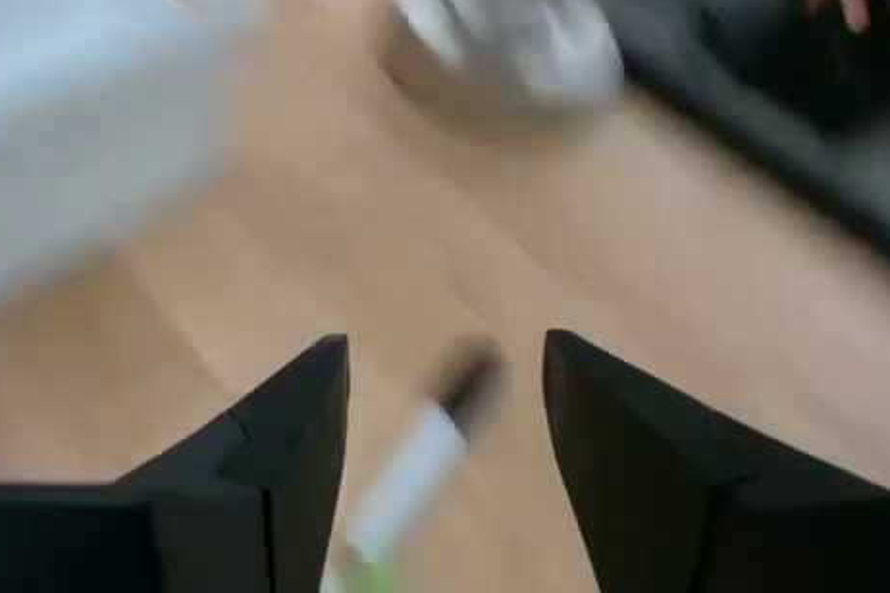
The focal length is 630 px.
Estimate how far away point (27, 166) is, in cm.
18.1
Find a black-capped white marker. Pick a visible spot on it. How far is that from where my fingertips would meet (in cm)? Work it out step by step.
Where the fingertips would meet: pixel (441, 356), depth ≈ 10.9 cm
Black-capped white marker: pixel (424, 449), depth ≈ 21.5 cm
Ahead = object depth - fingertip depth = 21.5 - 10.9 = 10.6 cm
Right of the fingertips ≈ 0.4 cm
Down from the fingertips ≈ 5.0 cm
Distance = √(ahead² + right² + down²) = √(10.6² + 0.4² + 5.0²) = 11.7 cm
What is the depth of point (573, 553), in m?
0.203
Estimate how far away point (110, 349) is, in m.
0.216
